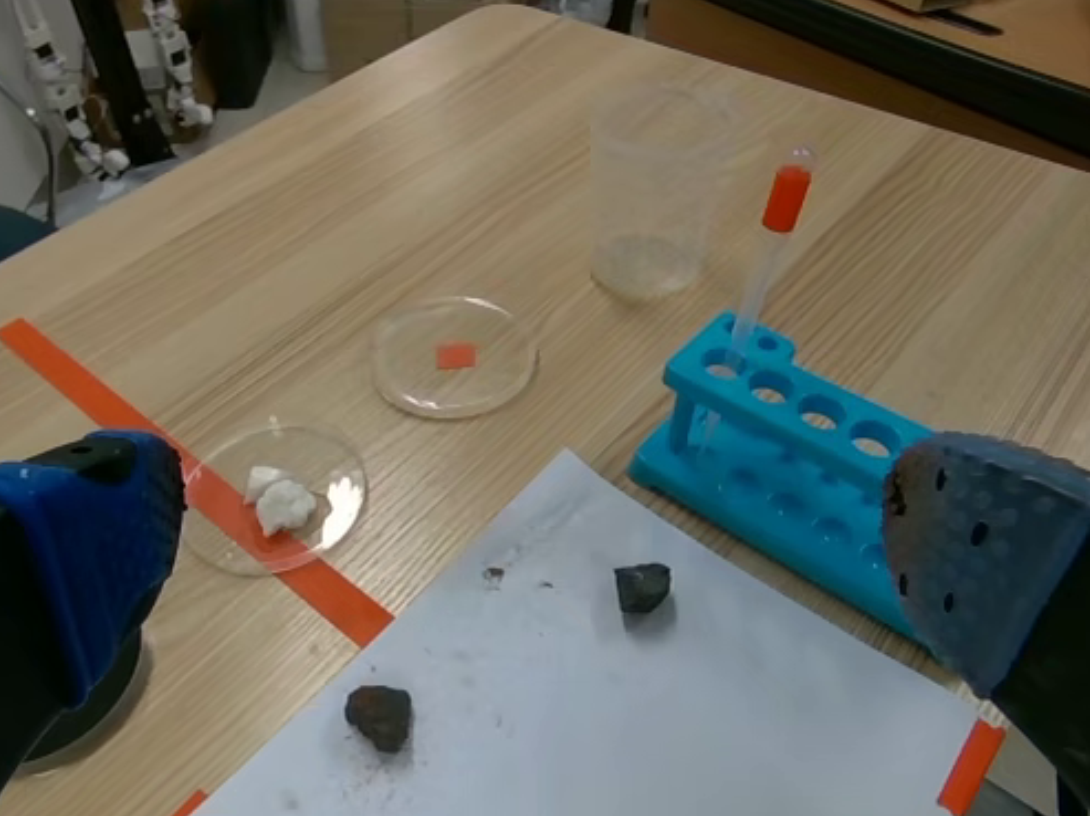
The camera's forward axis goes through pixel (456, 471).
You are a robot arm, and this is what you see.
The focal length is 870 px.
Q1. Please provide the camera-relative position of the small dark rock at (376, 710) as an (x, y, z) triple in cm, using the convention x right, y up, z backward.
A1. (-3.0, -9.1, -32.9)

